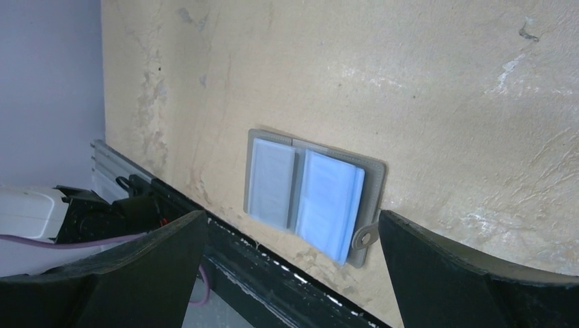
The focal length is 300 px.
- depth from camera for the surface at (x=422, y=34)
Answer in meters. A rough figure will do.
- Around 0.22 meters.
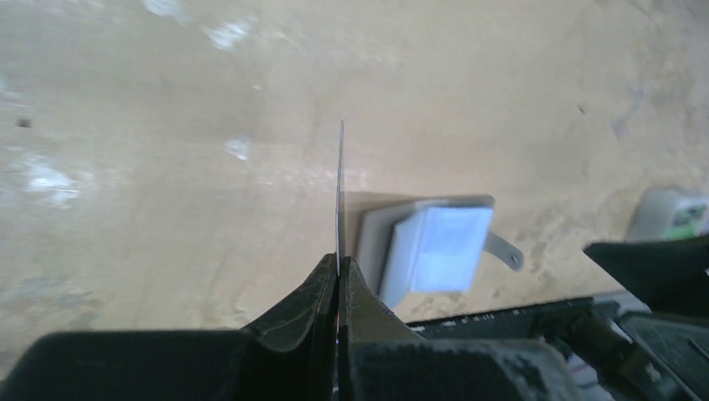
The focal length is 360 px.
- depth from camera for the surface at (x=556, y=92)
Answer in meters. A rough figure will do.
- Around 0.35 meters.
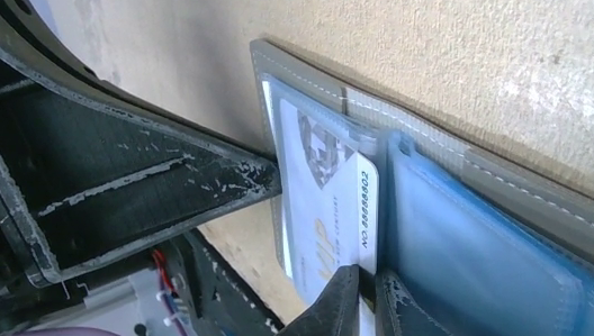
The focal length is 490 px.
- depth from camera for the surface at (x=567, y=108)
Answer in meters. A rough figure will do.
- Around 0.08 meters.
